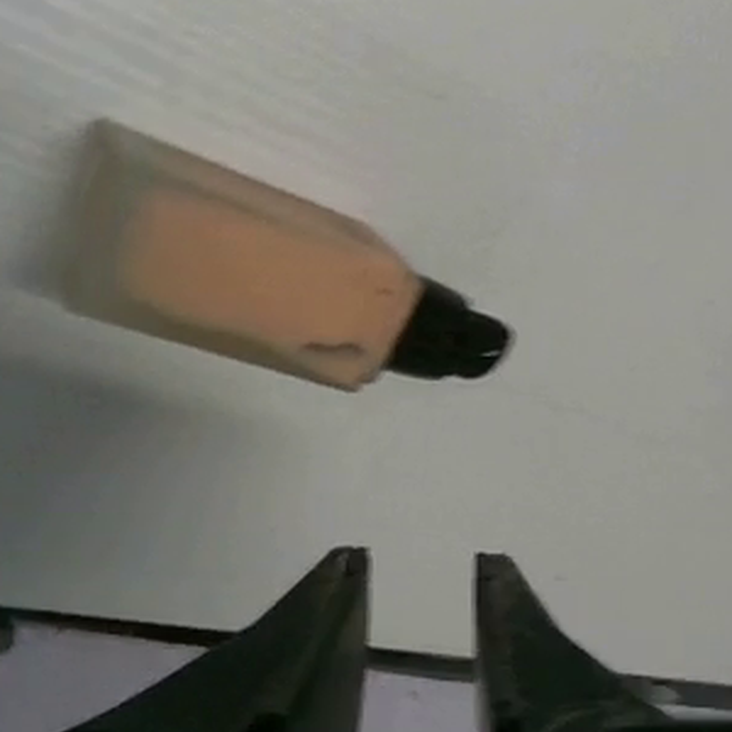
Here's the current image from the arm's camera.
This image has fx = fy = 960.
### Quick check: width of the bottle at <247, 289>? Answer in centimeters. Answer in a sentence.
The width across the bottle at <247, 289> works out to 4 cm.

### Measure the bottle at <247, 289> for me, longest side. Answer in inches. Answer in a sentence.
Judging from the image, the bottle at <247, 289> is about 4 in long.

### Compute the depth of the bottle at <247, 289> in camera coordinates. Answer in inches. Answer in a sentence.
The estimated depth of the bottle at <247, 289> from the camera is 7 in.

